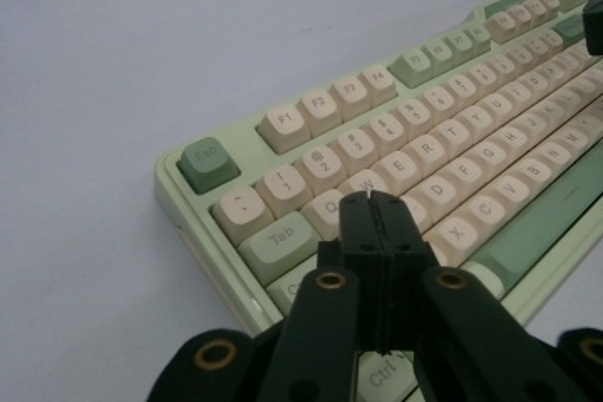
open gripper how much for the green Esc key? Somewhere near 1.8 centimetres.
Not the pixel distance, the real one: how far is the keyboard at (518,131) from the green Esc key at (208,166)? My estimate is 14.9 centimetres.
